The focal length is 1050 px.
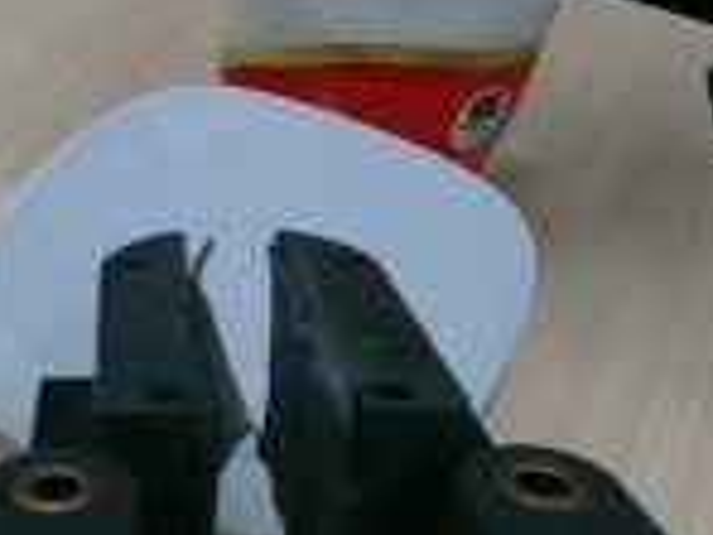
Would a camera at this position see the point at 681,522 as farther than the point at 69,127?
No

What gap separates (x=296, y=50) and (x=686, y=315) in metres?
0.148

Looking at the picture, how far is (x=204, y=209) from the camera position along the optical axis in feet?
0.504

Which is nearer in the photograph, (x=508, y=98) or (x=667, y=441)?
(x=667, y=441)

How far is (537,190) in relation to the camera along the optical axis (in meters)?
0.379

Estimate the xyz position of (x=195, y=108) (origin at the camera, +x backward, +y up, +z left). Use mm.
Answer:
(-172, 26, 27)

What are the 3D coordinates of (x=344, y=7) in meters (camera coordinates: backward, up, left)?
(-0.286, 0.070, 0.004)

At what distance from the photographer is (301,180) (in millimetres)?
165

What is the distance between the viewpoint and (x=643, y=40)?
1.569 feet

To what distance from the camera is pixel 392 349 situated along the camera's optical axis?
3.50 inches

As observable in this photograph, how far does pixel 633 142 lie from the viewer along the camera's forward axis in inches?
16.29

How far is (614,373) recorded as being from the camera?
1.046 ft

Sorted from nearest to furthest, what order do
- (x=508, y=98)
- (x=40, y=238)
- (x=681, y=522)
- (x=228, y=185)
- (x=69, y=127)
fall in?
(x=40, y=238) → (x=228, y=185) → (x=681, y=522) → (x=508, y=98) → (x=69, y=127)

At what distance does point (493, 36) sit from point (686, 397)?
11.6 centimetres

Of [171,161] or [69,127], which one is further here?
[69,127]

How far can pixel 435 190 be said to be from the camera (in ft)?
0.552

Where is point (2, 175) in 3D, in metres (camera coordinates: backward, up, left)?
(-0.331, 0.030, 0.117)

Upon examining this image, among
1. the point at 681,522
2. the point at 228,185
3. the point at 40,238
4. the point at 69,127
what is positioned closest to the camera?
the point at 40,238

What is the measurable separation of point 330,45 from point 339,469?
22.3cm

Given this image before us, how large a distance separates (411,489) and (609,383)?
0.243 meters

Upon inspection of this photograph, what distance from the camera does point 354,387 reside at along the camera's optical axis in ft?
0.269

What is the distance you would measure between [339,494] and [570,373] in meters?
0.241

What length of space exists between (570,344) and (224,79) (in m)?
0.128
